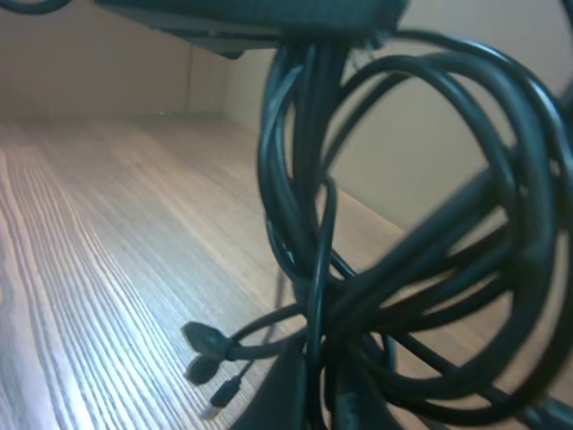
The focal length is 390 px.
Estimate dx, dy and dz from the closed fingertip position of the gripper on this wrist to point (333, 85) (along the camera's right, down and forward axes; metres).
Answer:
(0.004, -0.067, 0.002)

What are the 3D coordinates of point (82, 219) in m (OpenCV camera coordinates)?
(-0.306, 0.006, 0.611)

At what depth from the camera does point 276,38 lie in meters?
0.102

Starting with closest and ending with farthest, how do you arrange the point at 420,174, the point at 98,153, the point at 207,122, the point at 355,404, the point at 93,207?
the point at 355,404
the point at 93,207
the point at 420,174
the point at 98,153
the point at 207,122

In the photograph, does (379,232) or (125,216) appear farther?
(379,232)

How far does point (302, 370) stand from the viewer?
7.3 cm

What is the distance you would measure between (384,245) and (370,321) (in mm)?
641

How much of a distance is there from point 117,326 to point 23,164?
0.422 metres

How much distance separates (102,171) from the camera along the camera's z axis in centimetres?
74.1

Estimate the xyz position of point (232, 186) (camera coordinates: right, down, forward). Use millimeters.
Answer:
(-106, -56, 787)

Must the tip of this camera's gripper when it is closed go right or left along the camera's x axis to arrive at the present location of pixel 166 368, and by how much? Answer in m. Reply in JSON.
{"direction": "left", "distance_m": 0.135}

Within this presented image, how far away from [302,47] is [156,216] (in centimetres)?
59.8

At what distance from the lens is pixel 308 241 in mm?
107

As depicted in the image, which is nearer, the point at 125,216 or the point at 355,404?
the point at 355,404

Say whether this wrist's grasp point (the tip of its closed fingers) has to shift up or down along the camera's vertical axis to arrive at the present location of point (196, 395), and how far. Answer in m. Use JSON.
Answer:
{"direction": "down", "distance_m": 0.150}

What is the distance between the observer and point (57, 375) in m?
0.397

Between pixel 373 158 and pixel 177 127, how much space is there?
0.503 metres

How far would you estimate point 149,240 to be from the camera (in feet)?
1.957

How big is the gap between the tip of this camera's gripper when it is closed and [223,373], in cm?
36.9

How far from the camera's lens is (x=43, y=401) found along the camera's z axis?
1.228 feet

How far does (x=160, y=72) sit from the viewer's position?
3.226 ft

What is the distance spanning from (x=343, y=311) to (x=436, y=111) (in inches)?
26.52

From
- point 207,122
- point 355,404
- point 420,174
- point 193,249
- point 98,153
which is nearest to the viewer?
point 355,404

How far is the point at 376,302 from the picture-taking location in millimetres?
94

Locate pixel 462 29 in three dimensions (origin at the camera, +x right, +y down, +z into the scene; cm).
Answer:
(29.1, -30.7, 61.2)

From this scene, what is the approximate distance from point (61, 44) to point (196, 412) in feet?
2.580
